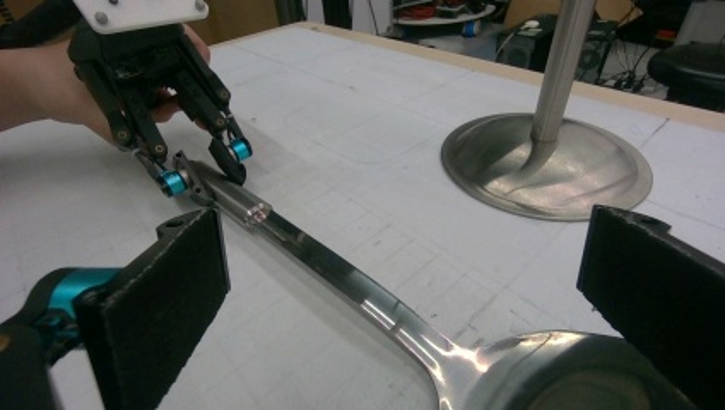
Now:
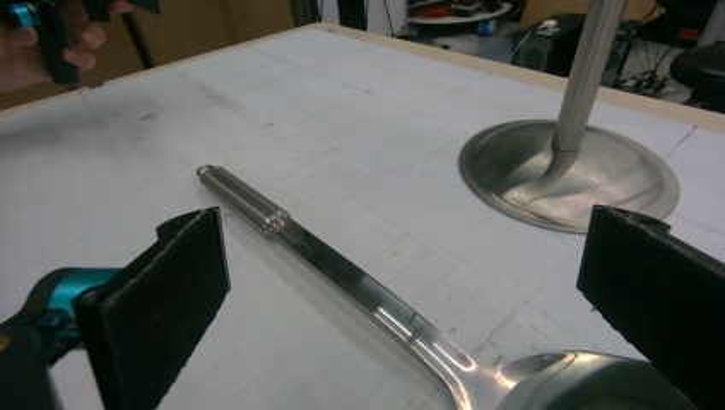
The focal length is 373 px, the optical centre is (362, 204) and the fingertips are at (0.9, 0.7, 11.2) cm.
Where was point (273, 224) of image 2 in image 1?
[254, 216]
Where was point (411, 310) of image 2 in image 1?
[394, 298]
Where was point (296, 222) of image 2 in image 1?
[279, 215]
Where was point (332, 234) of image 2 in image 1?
[315, 226]
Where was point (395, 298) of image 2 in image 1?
[377, 286]
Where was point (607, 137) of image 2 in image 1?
[585, 129]
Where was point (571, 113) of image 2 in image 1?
[549, 104]
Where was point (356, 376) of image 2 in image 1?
[338, 363]
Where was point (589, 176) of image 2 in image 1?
[566, 166]
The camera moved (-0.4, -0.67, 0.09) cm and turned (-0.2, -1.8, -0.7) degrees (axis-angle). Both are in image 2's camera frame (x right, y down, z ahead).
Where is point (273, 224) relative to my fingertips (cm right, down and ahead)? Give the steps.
In image 1: (254, 216)
Lens distortion: small
Corrected for the turn = (254, 216) rotated by (0.2, 1.8, 0.7) degrees = (266, 213)
Shift in y = 213 - 224 = -11 px
Pixels from centre = 213 - 204 = 9 px
Depth = (focal length * move down - pixels from centre * move ahead) / shift = (373 * (-0.67) - 9 * 0.09) / (-11) = (-249.91 - 0.81) / (-11) = -250.72 / (-11) = 22.8 cm
Right of the camera = (x - centre x) * depth / focal length = (273 - 362) * 22.8 / 373 = -5.4 cm
Down from the camera = (y - centre y) * depth / focal length = (224 - 204) * 22.8 / 373 = 1.2 cm
From the fingertips = (right, down, depth) - fingertips = (-5.4, 1.2, 22.8) - (0.9, 0.7, 11.2) = (-6.3, 0.5, 11.6) cm
Would the fingertips close on that exact spot? no
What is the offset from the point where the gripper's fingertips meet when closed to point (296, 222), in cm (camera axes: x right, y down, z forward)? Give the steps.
In image 1: (279, 215)
Lens distortion: small
Corrected for the turn = (279, 215) rotated by (0.2, 1.8, 0.7) degrees = (291, 213)
Shift in y = 213 - 222 = -9 px, too small to triangulate
Estimated depth ≈ 23.6 cm
Right of the camera = (x - centre x) * depth / focal length = (296 - 362) * 23.6 / 373 = -4.2 cm
Down from the camera = (y - centre y) * depth / focal length = (222 - 204) * 23.6 / 373 = 1.1 cm
From the fingertips = (right, down, depth) - fingertips = (-4.2, 1.1, 23.6) - (0.9, 0.7, 11.2) = (-5.1, 0.4, 12.4) cm
Would the fingertips close on that exact spot? no
